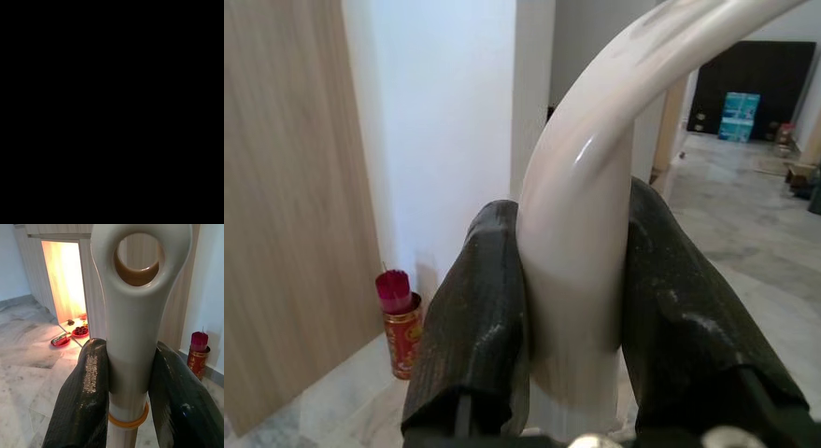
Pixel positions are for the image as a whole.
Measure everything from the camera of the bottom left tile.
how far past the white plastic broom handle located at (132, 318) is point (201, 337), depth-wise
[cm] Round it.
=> 88 cm
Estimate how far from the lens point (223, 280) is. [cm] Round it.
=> 87 cm
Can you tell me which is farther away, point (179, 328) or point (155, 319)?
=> point (179, 328)
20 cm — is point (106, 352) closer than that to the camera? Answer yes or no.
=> yes
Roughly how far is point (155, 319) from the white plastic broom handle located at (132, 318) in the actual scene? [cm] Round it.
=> 1 cm
